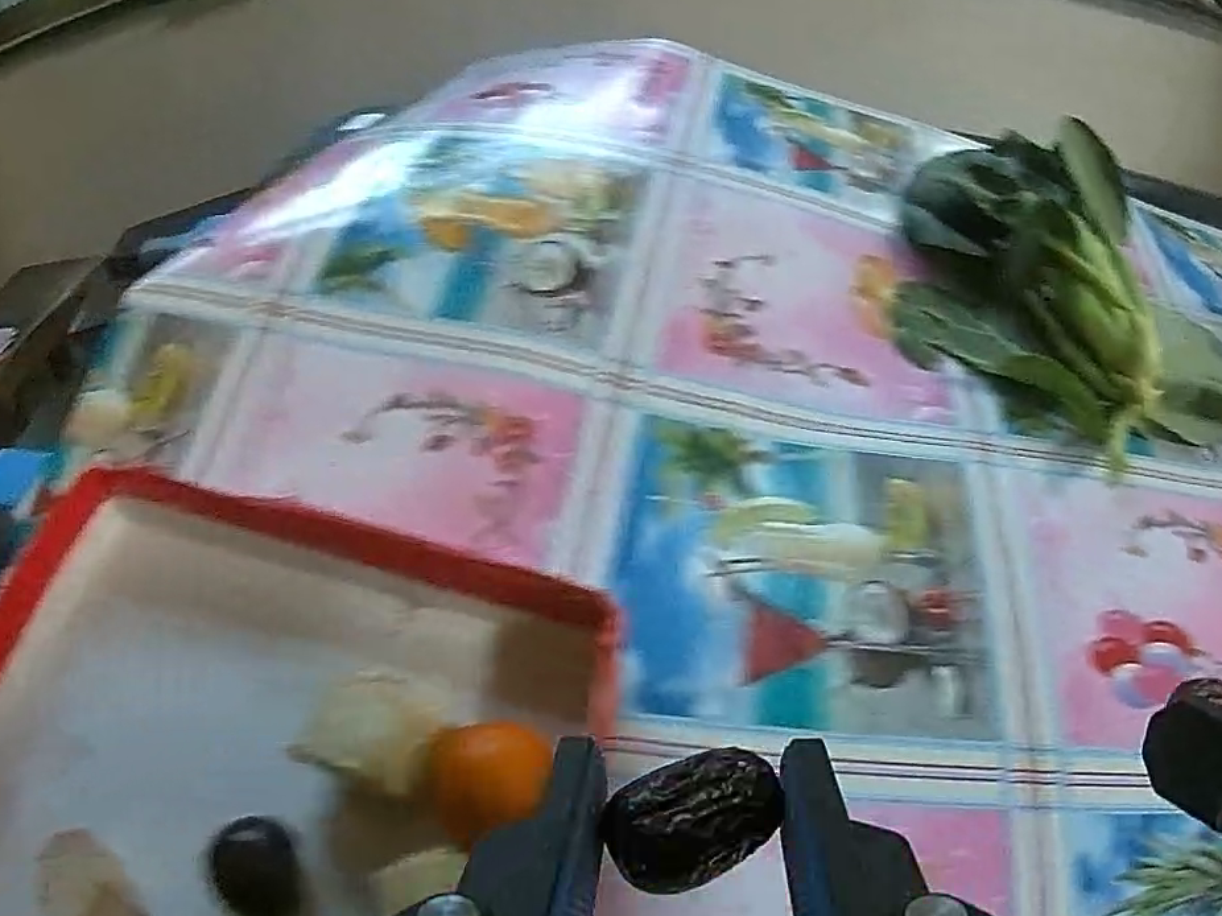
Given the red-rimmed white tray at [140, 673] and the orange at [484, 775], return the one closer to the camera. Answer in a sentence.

In the depth comparison of the red-rimmed white tray at [140, 673] and the orange at [484, 775], the closer one is the orange.

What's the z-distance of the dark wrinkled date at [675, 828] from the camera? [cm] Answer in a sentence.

The estimated depth of the dark wrinkled date at [675, 828] from the camera is 11 cm.

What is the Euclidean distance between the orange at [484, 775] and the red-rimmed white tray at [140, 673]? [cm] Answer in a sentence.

The distance separating the orange at [484, 775] and the red-rimmed white tray at [140, 673] is roughly 12 cm.

